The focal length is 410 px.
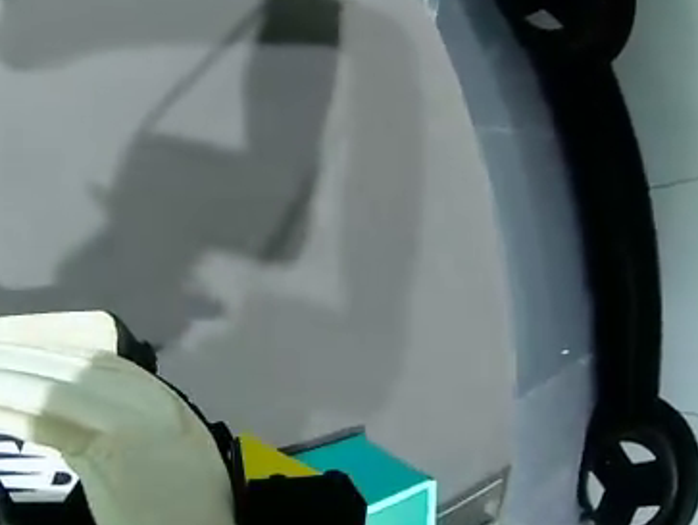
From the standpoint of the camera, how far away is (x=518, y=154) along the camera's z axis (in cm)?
183.6

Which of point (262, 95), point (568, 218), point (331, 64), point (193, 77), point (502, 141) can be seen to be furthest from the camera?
point (568, 218)

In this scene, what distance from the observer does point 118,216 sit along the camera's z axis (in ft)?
1.12

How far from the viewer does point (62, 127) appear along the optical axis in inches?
12.62

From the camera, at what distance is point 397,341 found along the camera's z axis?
47.1 centimetres

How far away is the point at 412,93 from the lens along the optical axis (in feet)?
1.72

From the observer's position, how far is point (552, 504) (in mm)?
1925

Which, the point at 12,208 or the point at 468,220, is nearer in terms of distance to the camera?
the point at 12,208

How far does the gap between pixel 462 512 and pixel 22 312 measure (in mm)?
632

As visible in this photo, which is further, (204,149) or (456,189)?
(456,189)

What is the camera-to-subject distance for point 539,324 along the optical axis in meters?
1.81

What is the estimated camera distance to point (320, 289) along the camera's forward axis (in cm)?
43.2

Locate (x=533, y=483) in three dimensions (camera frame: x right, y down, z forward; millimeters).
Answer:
(1085, 1117, 1807)

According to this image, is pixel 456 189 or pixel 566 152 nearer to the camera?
pixel 456 189

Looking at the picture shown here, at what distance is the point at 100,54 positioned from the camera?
13.51 inches

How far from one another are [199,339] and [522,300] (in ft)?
5.51

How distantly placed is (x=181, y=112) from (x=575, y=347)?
7.359ft

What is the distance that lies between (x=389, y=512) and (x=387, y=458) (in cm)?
7.4

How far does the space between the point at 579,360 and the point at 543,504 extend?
83.1cm

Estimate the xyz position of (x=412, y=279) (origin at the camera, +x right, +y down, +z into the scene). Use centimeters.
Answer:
(7.7, 2.0, 48.9)

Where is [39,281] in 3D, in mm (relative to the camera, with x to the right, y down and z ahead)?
(-286, 15, 300)

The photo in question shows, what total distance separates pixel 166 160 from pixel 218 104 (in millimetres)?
86

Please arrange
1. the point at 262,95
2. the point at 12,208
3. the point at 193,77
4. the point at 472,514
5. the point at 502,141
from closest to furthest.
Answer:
the point at 12,208
the point at 193,77
the point at 262,95
the point at 472,514
the point at 502,141
